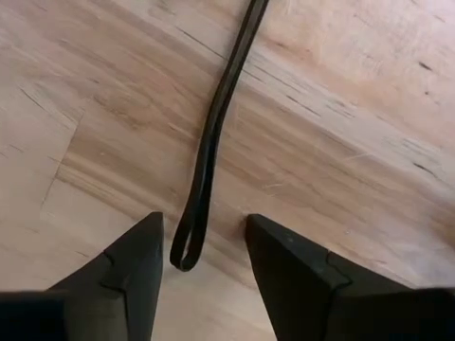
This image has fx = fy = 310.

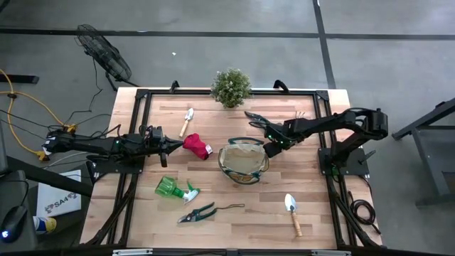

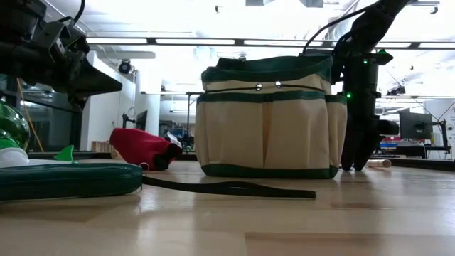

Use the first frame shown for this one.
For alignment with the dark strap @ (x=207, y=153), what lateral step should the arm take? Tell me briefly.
Looks like 0.2 cm to the left.
